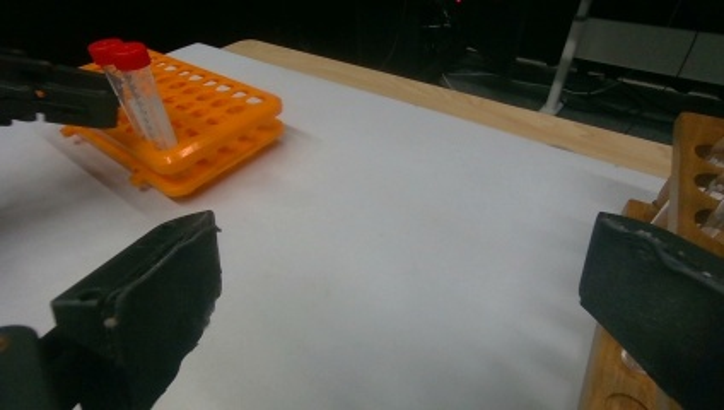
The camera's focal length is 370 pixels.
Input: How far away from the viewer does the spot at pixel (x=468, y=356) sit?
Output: Approx. 202 mm
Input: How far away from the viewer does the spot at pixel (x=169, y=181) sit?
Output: Approx. 287 mm
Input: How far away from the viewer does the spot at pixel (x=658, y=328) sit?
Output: Approx. 67 mm
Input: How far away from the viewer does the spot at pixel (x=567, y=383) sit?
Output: Approx. 189 mm
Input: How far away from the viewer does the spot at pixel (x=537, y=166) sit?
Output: Approx. 324 mm
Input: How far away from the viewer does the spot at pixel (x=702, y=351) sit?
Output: Approx. 61 mm
